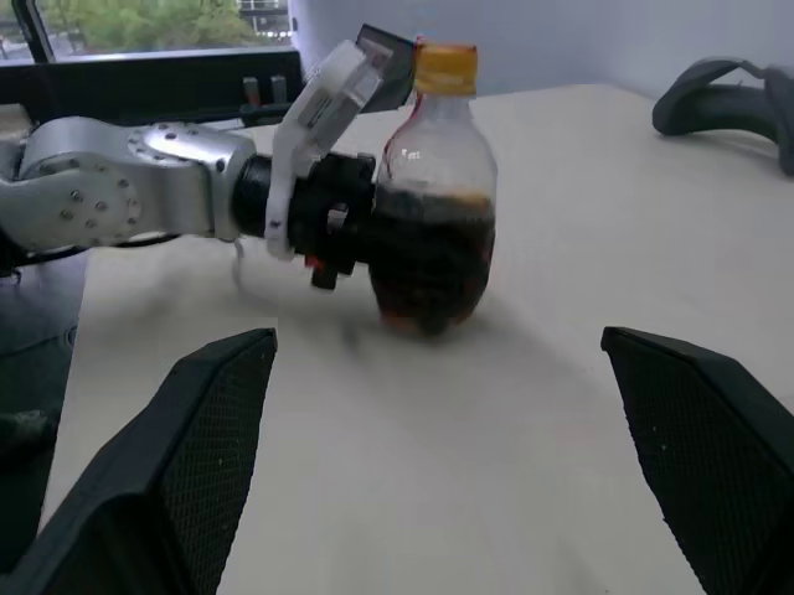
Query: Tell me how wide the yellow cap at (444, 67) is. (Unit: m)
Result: 0.030
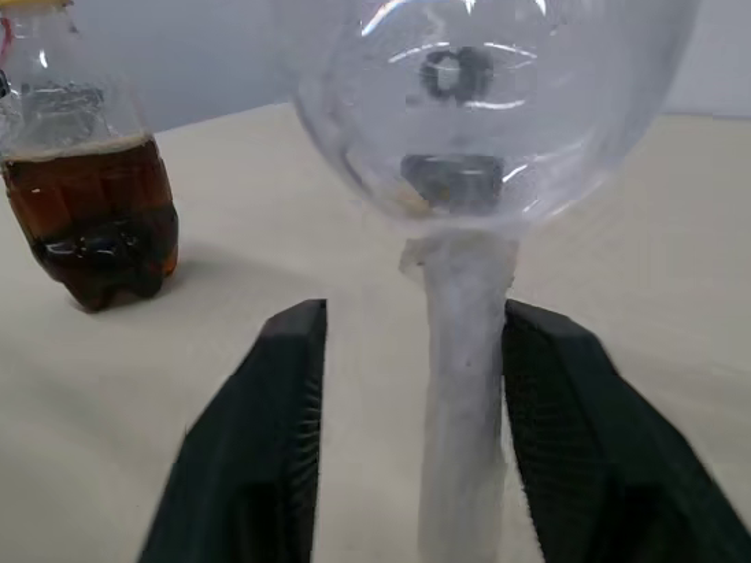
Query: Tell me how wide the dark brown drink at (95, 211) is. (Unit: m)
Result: 0.075
